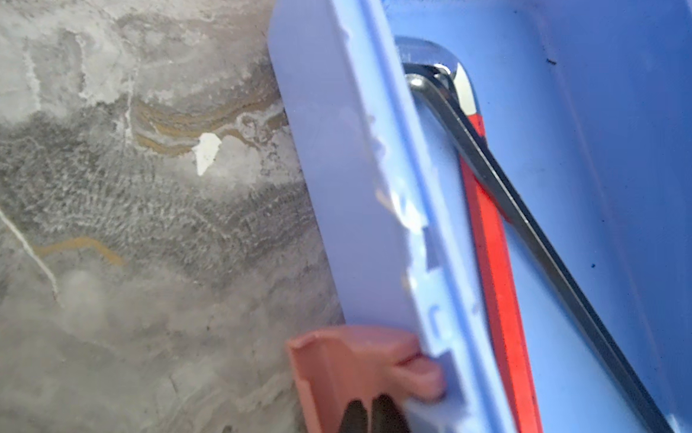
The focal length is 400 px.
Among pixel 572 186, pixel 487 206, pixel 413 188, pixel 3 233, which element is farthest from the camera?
pixel 572 186

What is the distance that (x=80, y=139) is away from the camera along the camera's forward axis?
116mm

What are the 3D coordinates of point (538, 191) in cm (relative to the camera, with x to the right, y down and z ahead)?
(8.2, -1.0, 16.3)

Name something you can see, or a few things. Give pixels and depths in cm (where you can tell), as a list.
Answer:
- pink latch (341, 361)
- dark metal bar (550, 271): 15.5 cm

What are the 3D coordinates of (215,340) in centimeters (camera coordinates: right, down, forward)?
(-3.7, 3.3, 12.1)

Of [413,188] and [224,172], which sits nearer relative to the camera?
[413,188]

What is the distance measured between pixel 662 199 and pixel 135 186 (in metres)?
0.193

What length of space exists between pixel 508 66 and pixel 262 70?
0.105 meters

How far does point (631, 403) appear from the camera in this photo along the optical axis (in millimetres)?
163

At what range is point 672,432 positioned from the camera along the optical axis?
16.6 cm

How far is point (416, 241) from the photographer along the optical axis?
6.9 cm

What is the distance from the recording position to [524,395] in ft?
0.464

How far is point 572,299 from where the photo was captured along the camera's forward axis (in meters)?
0.156

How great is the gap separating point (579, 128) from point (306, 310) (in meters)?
0.144

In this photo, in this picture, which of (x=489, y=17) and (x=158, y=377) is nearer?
(x=158, y=377)

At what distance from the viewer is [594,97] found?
166 millimetres

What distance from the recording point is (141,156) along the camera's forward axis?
0.121 metres

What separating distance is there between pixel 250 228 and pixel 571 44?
0.156 meters
